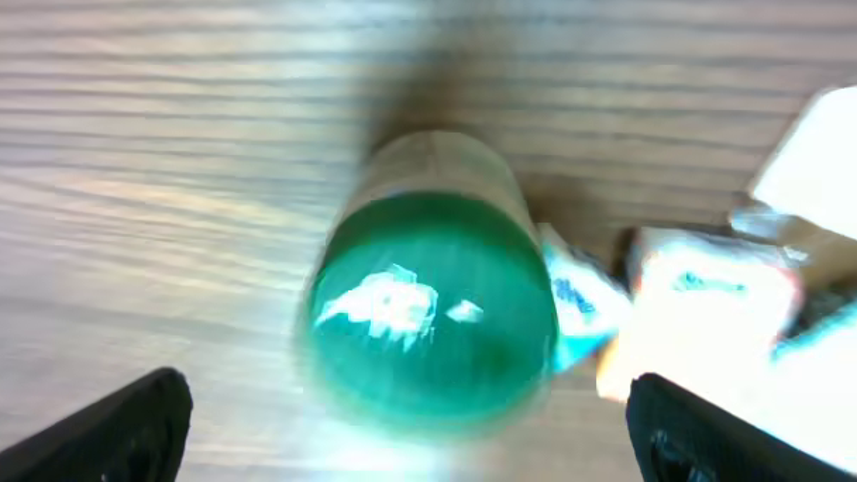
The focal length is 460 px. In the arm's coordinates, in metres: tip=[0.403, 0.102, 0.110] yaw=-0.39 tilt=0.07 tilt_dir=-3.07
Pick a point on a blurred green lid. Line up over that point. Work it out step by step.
Blurred green lid: pixel (430, 306)
Going straight down, the gripper lands at: (417, 321)
Gap right in the picture ≈ 0.003 m
Gap up in the picture ≈ 0.006 m
Picture right, in the arm's axes = (cos(yaw), sin(yaw)) = (cos(-0.39), sin(-0.39)) = (0.925, -0.380)
Picture up, in the arm's axes = (-sin(yaw), cos(yaw)) = (0.380, 0.925)
Move = gap right × picture right + gap up × picture up = 0.003 × (0.925, -0.380) + 0.006 × (0.380, 0.925) = (0.005, 0.004) m
New position = tip + move = (0.403, 0.102) + (0.005, 0.004) = (0.408, 0.106) m
Distance to move = √(0.005² + 0.004²) = 0.006 m
Lined up before moving (within 0.02 m)? 0.006 < 0.02, so yes
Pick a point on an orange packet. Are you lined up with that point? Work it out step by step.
Orange packet: pixel (698, 320)
Going straight down, the gripper lands at: (417, 321)
Gap right in the picture ≈ 0.104 m
Gap up in the picture ≈ -0.035 m
Picture right, in the arm's axes = (cos(yaw), sin(yaw)) = (cos(-0.39), sin(-0.39)) = (0.925, -0.380)
Picture up, in the arm's axes = (-sin(yaw), cos(yaw)) = (0.380, 0.925)
Move = gap right × picture right + gap up × picture up = 0.104 × (0.925, -0.380) + (-0.035) × (0.380, 0.925) = (0.083, -0.072) m
New position = tip + move = (0.403, 0.102) + (0.083, -0.072) = (0.486, 0.030) m
Distance to move = √(0.083² + (-0.072)²) = 0.110 m
Lined up (within 0.02 m)? 0.110 ≥ 0.02, so no
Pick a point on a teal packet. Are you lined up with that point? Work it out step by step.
Teal packet: pixel (578, 299)
Going straight down, the gripper lands at: (417, 321)
Gap right in the picture ≈ 0.059 m
Gap up in the picture ≈ -0.030 m, after correcting for the viewing angle (in raw pixels, the point is above the landing spot)
Picture right, in the arm's axes = (cos(yaw), sin(yaw)) = (cos(-0.39), sin(-0.39)) = (0.925, -0.380)
Picture up, in the arm's axes = (-sin(yaw), cos(yaw)) = (0.380, 0.925)
Move = gap right × picture right + gap up × picture up = 0.059 × (0.925, -0.380) + (-0.030) × (0.380, 0.925) = (0.043, -0.050) m
New position = tip + move = (0.403, 0.102) + (0.043, -0.050) = (0.446, 0.052) m
Distance to move = √(0.043² + (-0.050)²) = 0.066 m
Lined up (within 0.02 m)? 0.066 ≥ 0.02, so no
